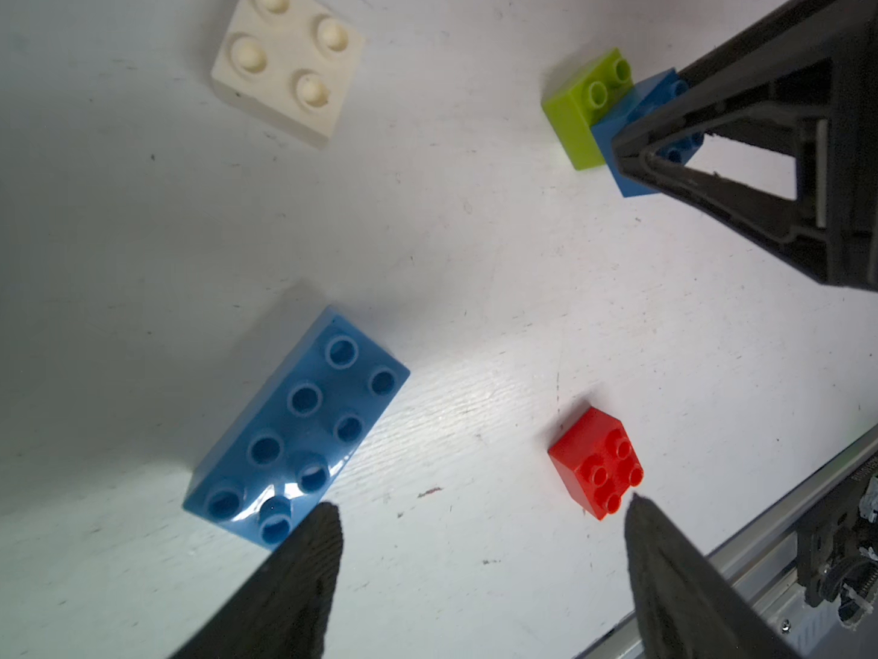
Estimate depth: the long light blue brick located at (299,430). Report lengths in centimetres. A rough figure will do. About 12 centimetres
